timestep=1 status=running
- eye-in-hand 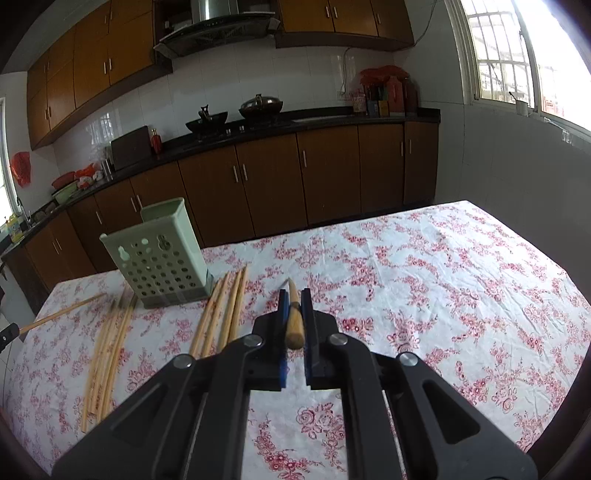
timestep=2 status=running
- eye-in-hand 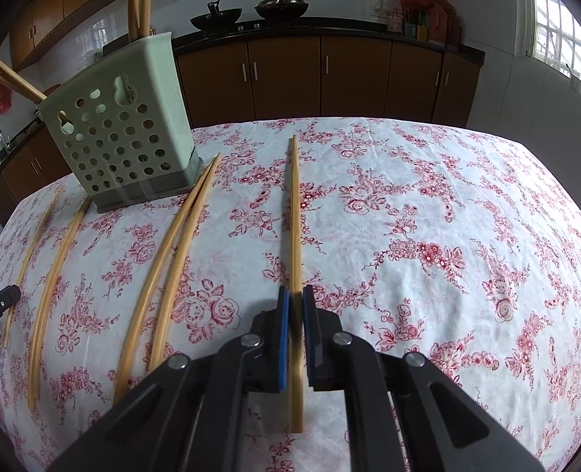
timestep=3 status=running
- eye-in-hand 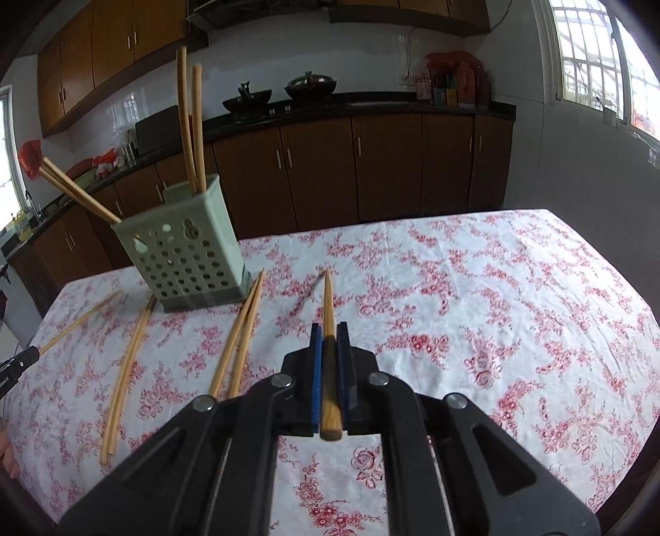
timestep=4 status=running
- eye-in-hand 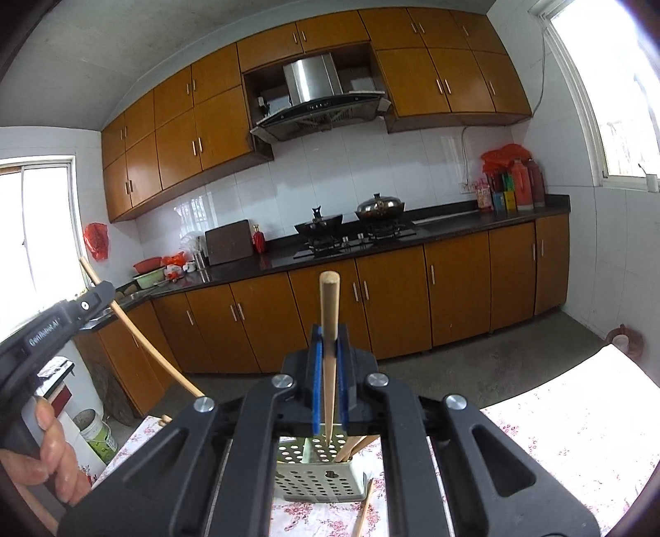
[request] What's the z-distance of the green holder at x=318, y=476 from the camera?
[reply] 0.23 meters
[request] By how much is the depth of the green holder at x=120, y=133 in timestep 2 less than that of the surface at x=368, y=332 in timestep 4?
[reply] 1.30 meters
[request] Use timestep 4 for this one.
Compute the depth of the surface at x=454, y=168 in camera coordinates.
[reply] 1.65 meters
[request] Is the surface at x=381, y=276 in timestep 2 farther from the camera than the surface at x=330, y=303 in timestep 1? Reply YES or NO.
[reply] NO
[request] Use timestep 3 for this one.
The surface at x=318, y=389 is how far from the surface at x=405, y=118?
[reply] 1.45 meters
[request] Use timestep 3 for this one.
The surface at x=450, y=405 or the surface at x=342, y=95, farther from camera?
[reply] the surface at x=342, y=95
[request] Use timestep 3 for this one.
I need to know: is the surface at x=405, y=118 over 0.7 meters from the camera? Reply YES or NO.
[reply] YES
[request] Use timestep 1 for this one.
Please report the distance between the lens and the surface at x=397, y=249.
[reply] 0.36 meters
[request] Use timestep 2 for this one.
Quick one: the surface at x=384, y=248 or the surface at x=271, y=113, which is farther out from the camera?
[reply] the surface at x=271, y=113
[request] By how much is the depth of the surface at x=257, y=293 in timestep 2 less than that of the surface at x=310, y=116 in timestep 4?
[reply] 1.20 meters
